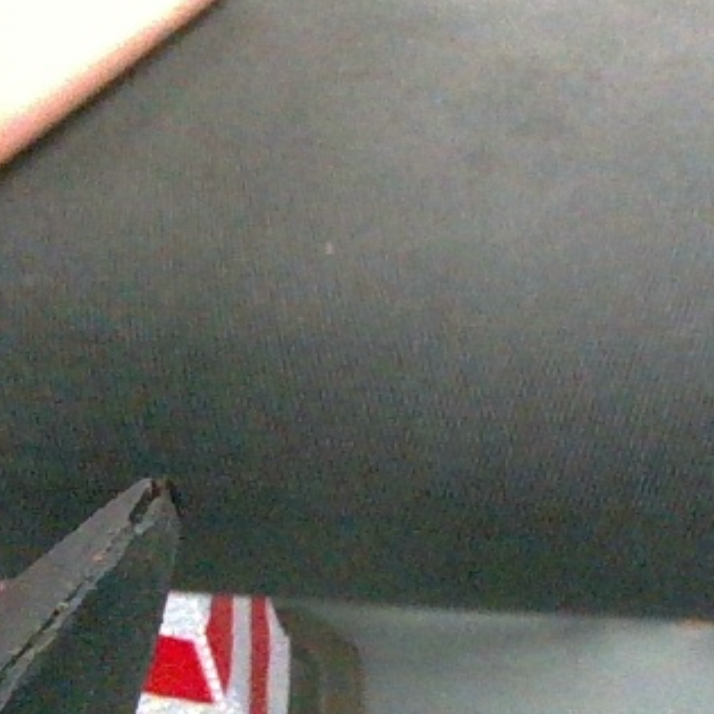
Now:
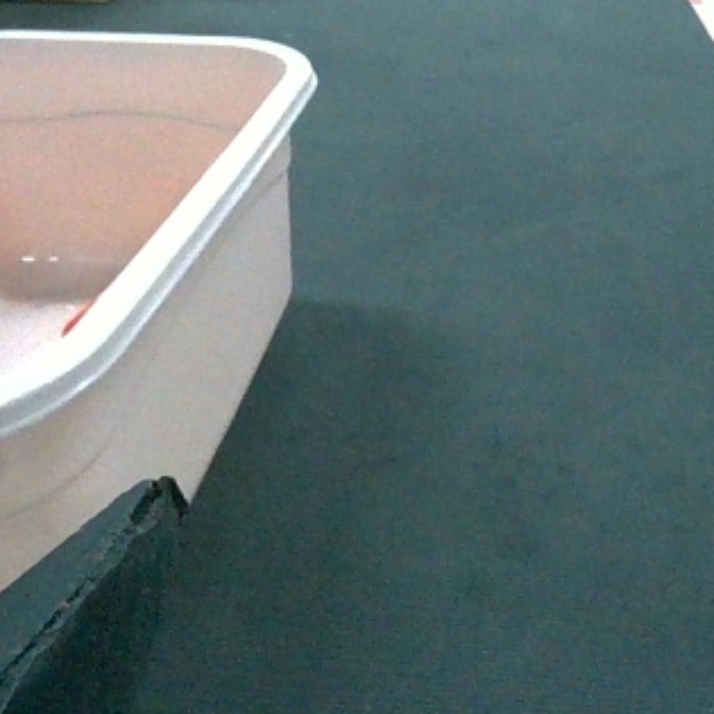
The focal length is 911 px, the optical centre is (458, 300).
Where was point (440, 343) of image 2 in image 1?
[437, 7]
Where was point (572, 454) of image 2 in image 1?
[605, 67]
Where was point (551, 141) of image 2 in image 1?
out of view
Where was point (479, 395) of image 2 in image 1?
[485, 36]
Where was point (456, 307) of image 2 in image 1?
out of view
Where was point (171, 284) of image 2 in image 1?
out of view
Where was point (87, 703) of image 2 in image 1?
on the gripper
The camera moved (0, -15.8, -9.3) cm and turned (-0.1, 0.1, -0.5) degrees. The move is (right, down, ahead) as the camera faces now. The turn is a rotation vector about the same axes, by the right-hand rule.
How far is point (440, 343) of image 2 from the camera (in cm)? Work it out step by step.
Match in image 1: (437, 7)
Lens distortion: small
Without the rotation = (437, 7) rotated by (0.1, -0.1, 0.5) degrees = (438, 5)
Shift in y = 5 - 343 = -338 px
Pixels from centre = 5 - 300 = -295 px
Depth = (focal length * move down - pixels from centre * move ahead) / shift = (911 * (-15.8) - (-295) * (-9.3)) / (-338) = (-14393.8 - 2743.5) / (-338) = -17137.3 / (-338) = 50.7 cm
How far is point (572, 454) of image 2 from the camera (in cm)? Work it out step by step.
Match in image 1: (605, 67)
Lens distortion: small
Without the rotation = (605, 67) rotated by (0.1, -0.1, 0.5) degrees = (605, 67)
Shift in y = 67 - 454 = -387 px
Pixels from centre = 67 - 300 = -233 px
Depth = (focal length * move down - pixels from centre * move ahead) / shift = (911 * (-15.8) - (-233) * (-9.3)) / (-387) = (-14393.8 - 2166.9) / (-387) = -16560.7 / (-387) = 42.8 cm
